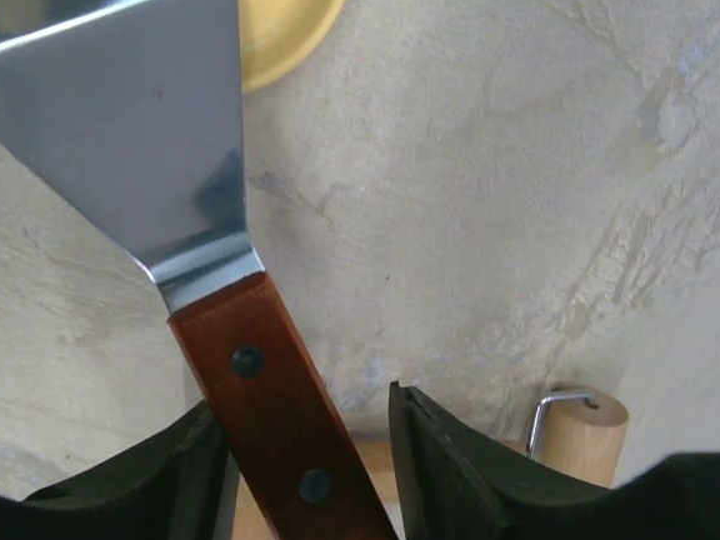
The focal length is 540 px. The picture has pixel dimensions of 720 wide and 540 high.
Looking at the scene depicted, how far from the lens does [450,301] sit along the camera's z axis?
0.20 m

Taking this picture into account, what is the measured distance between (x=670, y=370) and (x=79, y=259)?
9.88 inches

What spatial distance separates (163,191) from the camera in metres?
0.10

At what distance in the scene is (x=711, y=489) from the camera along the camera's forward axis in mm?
34

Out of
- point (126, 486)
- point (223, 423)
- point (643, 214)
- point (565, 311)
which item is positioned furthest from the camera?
point (565, 311)

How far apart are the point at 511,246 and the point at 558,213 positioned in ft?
0.06

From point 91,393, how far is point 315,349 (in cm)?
8.1

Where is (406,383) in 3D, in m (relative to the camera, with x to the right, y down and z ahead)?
(0.018, 0.046, 0.220)

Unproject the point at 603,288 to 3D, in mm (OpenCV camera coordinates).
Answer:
(92, 7, 212)

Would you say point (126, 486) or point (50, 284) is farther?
point (50, 284)

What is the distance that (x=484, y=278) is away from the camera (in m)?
0.20

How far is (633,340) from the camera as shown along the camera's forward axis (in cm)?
23.6

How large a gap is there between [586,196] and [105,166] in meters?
0.15

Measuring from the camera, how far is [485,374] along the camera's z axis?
0.23 m

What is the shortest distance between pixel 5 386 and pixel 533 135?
0.19 metres

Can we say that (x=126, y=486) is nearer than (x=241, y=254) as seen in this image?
Yes

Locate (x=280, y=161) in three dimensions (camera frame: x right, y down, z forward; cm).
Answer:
(-2.3, -3.0, 15.2)

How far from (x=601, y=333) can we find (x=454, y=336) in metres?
0.07

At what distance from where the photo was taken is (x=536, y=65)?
15.3cm

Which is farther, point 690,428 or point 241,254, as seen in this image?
point 690,428

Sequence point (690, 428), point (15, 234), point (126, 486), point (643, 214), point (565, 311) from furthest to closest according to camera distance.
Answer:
point (690, 428)
point (565, 311)
point (643, 214)
point (15, 234)
point (126, 486)

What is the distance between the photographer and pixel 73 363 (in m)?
0.18

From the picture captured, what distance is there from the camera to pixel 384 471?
21.2 cm
